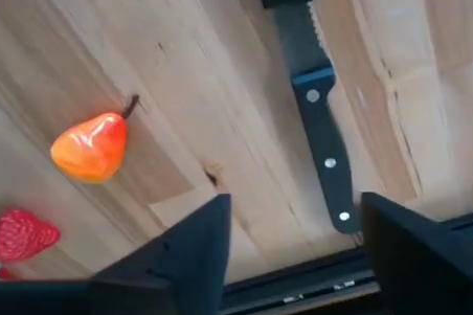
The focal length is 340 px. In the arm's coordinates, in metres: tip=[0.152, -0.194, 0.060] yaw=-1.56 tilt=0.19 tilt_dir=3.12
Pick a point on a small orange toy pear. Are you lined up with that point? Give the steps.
Small orange toy pear: pixel (90, 147)
Spot straight below the gripper: (292, 108)
Gap right in the image ~ -0.096 m
Gap up in the image ~ -0.010 m
Image right, in the arm's axes = (cos(yaw), sin(yaw)) = (cos(-1.56), sin(-1.56)) = (0.011, -1.000)
Image up, in the arm's axes = (-sin(yaw), cos(yaw)) = (1.000, 0.011)
Move = gap right * image right + gap up * image up = -0.096 * (0.011, -1.000) + (-0.010) * (1.000, 0.011) = (-0.011, 0.096) m
Target = tip + move = (0.152, -0.194) + (-0.011, 0.096) = (0.141, -0.098) m
Length of the move = sqrt((-0.011)**2 + 0.096**2) = 0.097 m
Lined up (within 0.02 m)? 0.097 >= 0.02, so no
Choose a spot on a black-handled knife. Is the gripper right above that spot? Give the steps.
Black-handled knife: pixel (317, 131)
Spot straight below the gripper: (292, 108)
Gap right in the image ~ 0.011 m
Gap up in the image ~ -0.006 m
Image right, in the arm's axes = (cos(yaw), sin(yaw)) = (cos(-1.56), sin(-1.56)) = (0.011, -1.000)
Image up, in the arm's axes = (-sin(yaw), cos(yaw)) = (1.000, 0.011)
Move = gap right * image right + gap up * image up = 0.011 * (0.011, -1.000) + (-0.006) * (1.000, 0.011) = (-0.006, -0.011) m
Target = tip + move = (0.152, -0.194) + (-0.006, -0.011) = (0.146, -0.205) m
Length of the move = sqrt((-0.006)**2 + (-0.011)**2) = 0.013 m
Lined up (within 0.02 m)? 0.013 < 0.02, so yes
